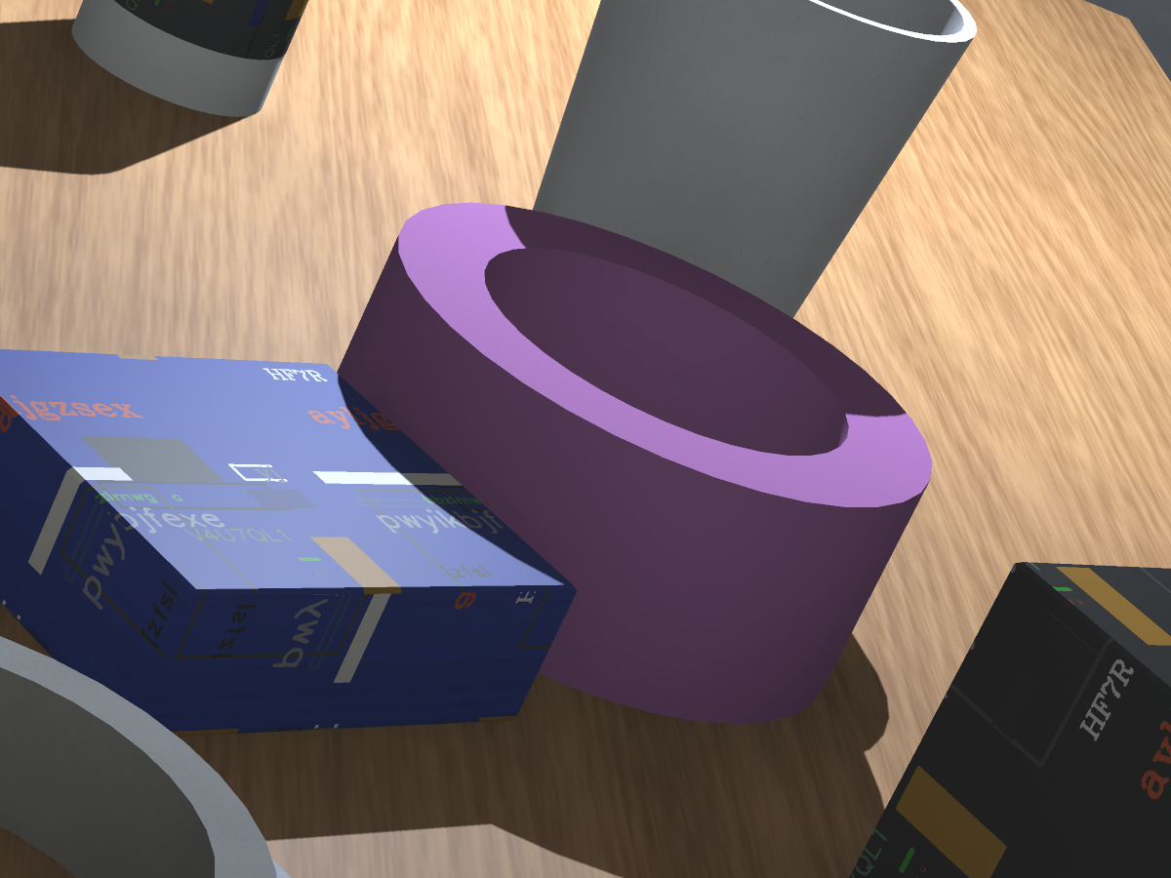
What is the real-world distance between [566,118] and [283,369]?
0.477ft

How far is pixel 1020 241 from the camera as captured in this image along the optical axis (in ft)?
3.67

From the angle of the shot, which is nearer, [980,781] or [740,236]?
[980,781]

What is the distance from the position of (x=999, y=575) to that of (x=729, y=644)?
156mm

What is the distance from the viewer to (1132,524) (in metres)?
0.94

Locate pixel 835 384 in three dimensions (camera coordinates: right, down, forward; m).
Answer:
(0.049, -0.011, 0.789)

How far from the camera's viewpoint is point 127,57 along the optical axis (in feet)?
3.02

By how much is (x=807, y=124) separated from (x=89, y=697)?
275 mm

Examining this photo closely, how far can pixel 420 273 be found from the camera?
2.446ft

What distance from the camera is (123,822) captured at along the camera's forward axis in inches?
23.31

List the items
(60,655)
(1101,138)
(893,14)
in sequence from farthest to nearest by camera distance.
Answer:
1. (1101,138)
2. (893,14)
3. (60,655)

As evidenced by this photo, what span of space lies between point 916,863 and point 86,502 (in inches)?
5.88

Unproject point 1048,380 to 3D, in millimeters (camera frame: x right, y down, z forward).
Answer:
(117, -15, 1016)

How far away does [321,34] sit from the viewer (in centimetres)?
101.6

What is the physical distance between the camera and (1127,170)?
124.0 centimetres

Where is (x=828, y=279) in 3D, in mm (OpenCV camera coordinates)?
(61, -40, 1014)

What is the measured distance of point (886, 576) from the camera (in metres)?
0.85

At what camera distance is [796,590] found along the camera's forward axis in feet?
2.42

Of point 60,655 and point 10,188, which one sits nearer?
point 60,655

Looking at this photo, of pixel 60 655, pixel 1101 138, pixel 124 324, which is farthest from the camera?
pixel 1101 138

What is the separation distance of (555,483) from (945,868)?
0.347 feet

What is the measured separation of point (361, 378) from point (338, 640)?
0.320ft

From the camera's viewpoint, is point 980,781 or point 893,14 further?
point 893,14
